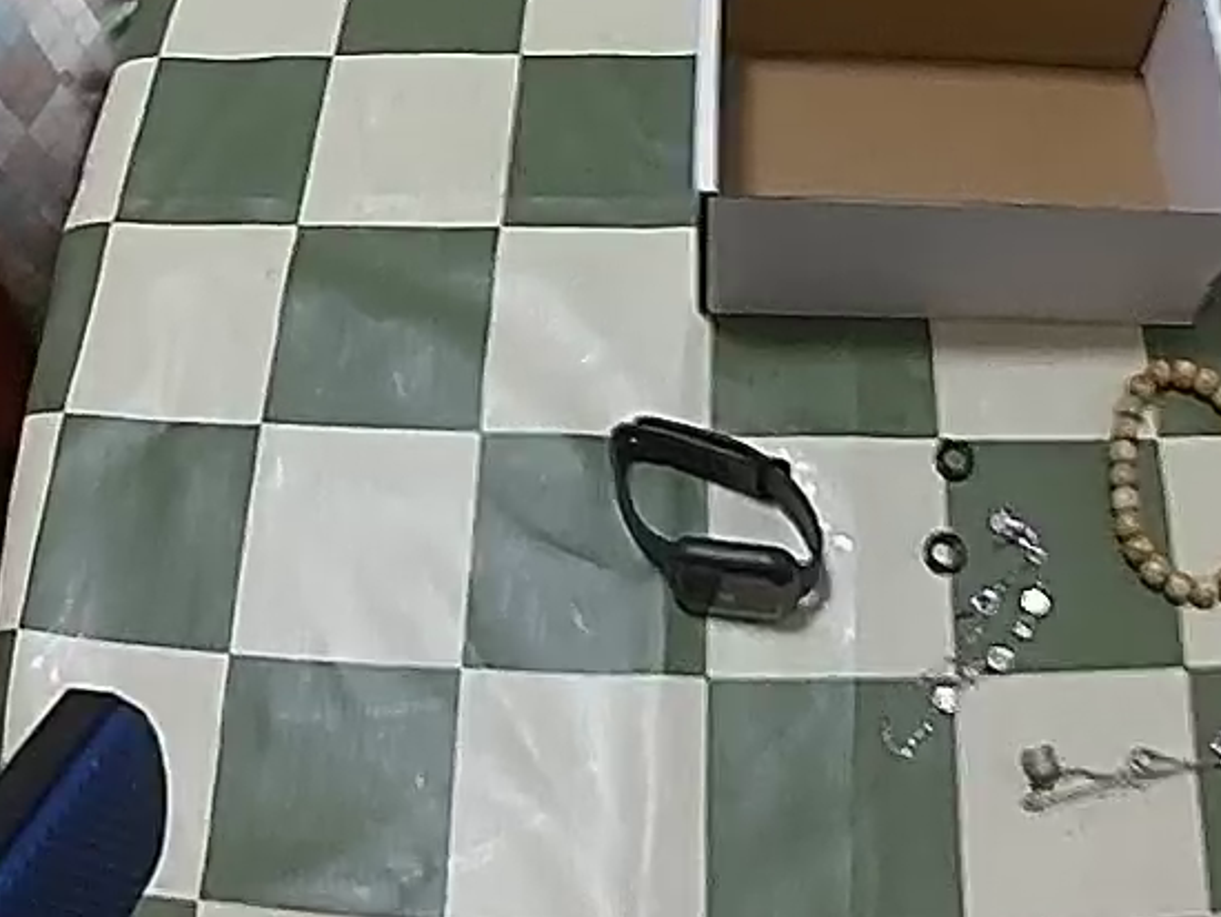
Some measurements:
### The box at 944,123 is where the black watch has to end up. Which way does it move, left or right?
right

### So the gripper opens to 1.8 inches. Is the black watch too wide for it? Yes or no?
yes

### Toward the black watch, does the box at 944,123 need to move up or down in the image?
down

